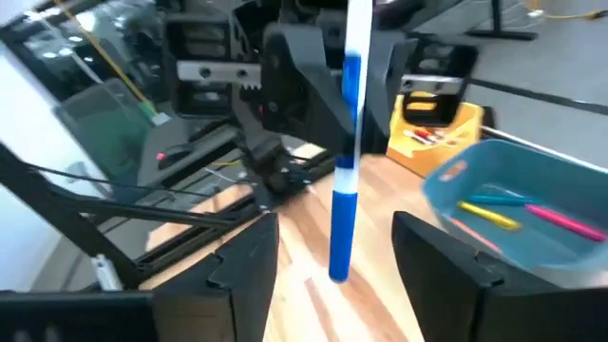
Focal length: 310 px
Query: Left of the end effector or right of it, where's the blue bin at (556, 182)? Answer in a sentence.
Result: In the photo, the blue bin at (556, 182) is found to the right of the gripper.
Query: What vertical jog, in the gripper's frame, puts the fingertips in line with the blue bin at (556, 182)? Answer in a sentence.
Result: For the arm to point straight at the blue bin at (556, 182), its up/down shift in gripper coordinates is 9.7 cm down.
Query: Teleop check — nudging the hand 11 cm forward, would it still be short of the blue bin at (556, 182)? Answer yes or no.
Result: yes
